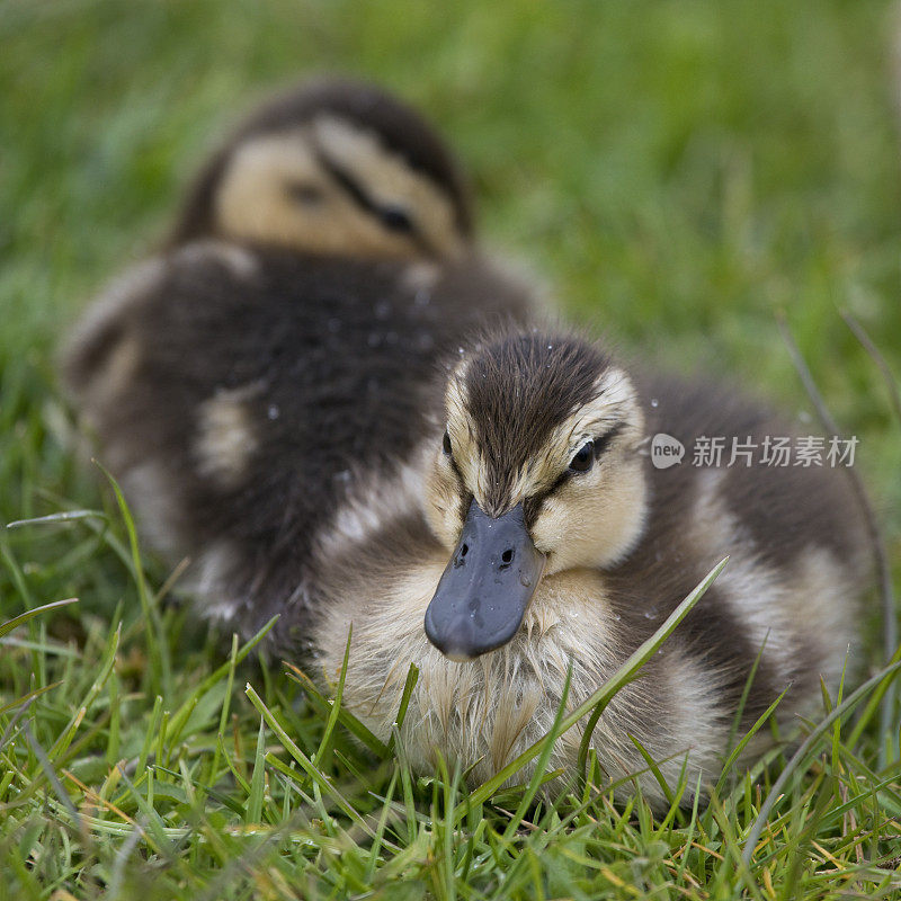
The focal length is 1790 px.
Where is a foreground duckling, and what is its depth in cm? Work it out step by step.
Position in the image: (586, 570)
Edges: (315, 588), (861, 552)
Span in the image = √((861 − 315)² + (588 − 552)²) = 547 px
True span ≈ 7.5 cm
Depth = focal length × true span / span in the image = 1790 × 7.5 / 547 = 24.5 cm
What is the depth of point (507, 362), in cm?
24.1
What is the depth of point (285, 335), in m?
0.289
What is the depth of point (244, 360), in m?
0.287
